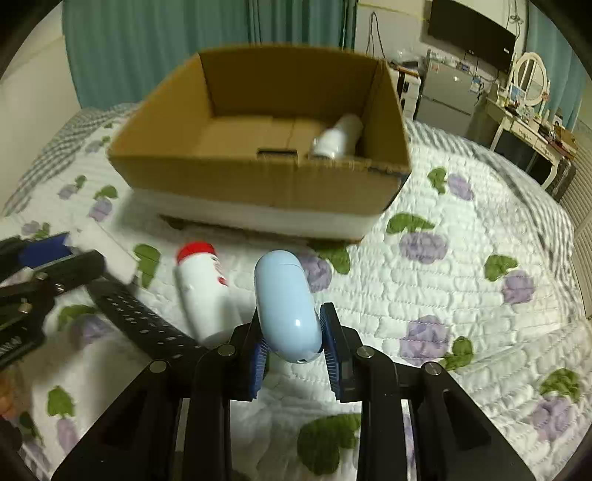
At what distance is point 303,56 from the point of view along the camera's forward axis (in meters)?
0.177

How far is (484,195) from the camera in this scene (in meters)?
0.206

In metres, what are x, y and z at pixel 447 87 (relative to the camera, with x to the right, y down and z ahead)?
(0.922, -0.982, 0.905)

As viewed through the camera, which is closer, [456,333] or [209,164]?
[209,164]

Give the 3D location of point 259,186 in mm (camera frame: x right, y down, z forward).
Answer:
(-22, -36, 128)

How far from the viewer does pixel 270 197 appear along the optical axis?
0.450 ft

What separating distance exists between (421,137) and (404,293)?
0.241 metres

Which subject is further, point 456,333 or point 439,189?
point 439,189

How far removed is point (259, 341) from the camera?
83 millimetres

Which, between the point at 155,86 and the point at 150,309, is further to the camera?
the point at 155,86

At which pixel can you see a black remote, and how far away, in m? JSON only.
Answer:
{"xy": [145, 325], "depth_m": 0.125}

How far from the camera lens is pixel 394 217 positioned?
0.196 metres

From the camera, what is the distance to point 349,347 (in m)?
0.080

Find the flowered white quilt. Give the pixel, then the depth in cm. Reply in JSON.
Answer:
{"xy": [463, 259], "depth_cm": 17.0}

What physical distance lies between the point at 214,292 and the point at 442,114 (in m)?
1.616

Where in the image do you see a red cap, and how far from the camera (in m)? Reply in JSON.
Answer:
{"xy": [196, 248], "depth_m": 0.159}

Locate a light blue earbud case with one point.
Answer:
(287, 306)

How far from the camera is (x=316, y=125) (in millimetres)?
250

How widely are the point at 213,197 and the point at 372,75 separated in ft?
0.681

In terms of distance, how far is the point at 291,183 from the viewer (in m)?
0.121

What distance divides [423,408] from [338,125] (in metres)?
0.234
